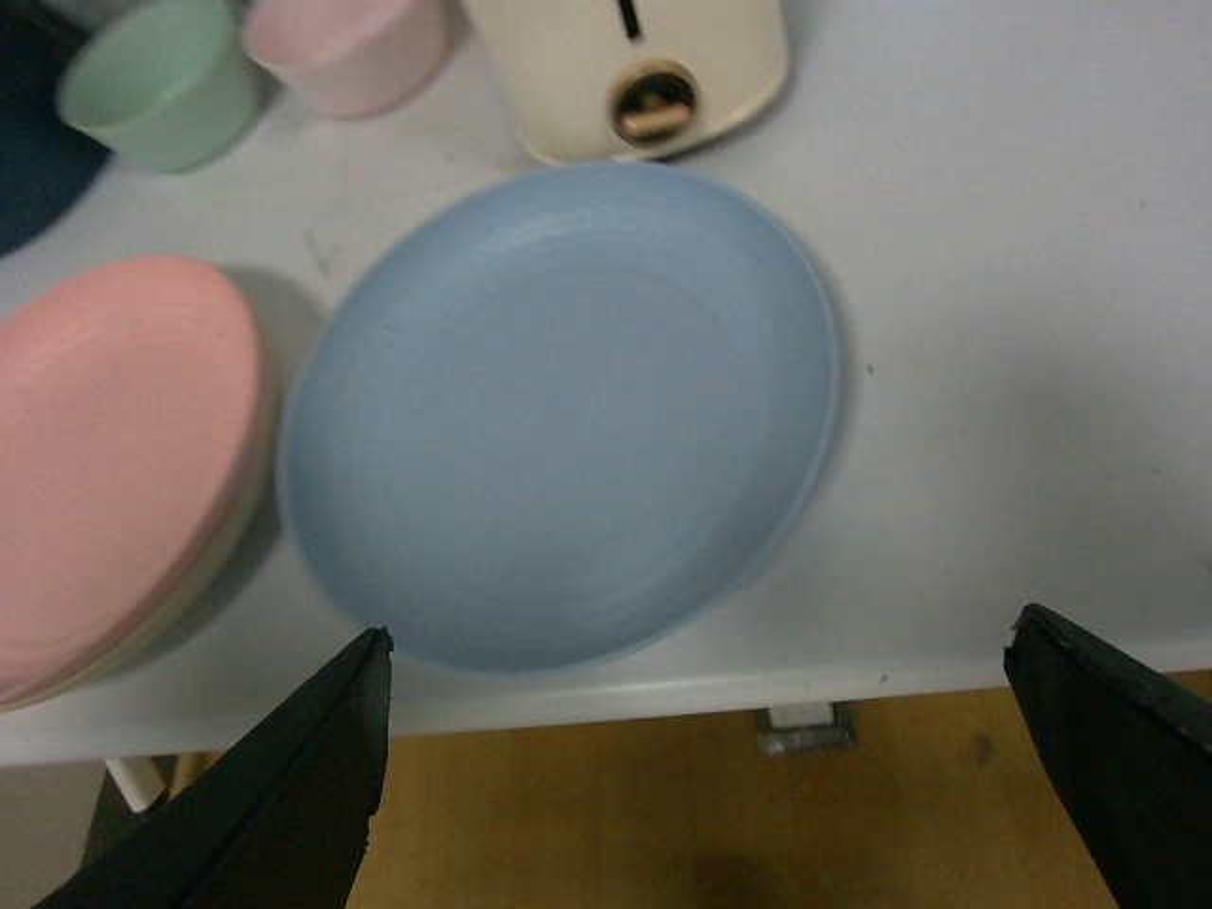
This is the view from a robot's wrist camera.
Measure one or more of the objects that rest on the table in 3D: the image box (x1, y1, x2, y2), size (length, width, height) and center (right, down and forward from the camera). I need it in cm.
1. blue plate: [278, 163, 839, 672], [21.6, 21.5, 2.4], [-2.2, -2.3, 30.4] cm

